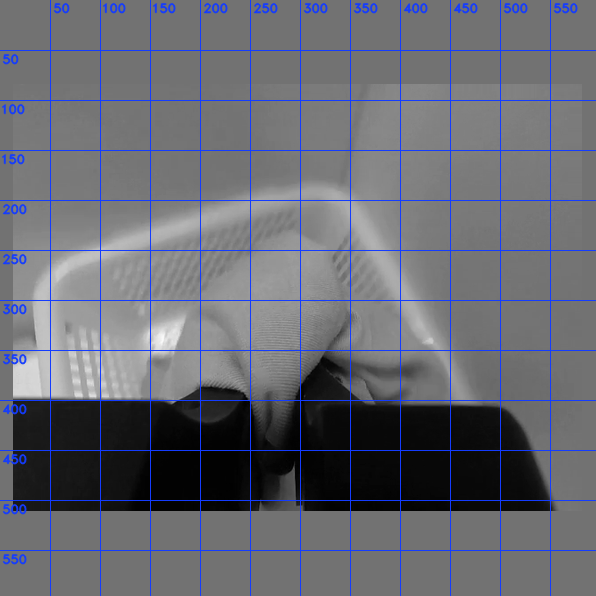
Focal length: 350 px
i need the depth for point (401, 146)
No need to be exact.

approx. 24cm

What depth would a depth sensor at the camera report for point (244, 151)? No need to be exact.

approx. 25cm

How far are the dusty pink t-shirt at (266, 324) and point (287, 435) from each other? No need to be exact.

approx. 3cm

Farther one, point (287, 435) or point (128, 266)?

point (128, 266)

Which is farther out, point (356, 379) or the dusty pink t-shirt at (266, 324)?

point (356, 379)

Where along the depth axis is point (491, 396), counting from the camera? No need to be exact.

approx. 24cm

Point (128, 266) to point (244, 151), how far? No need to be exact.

approx. 13cm

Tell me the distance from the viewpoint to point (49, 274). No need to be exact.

approx. 25cm

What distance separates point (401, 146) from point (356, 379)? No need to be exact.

approx. 18cm

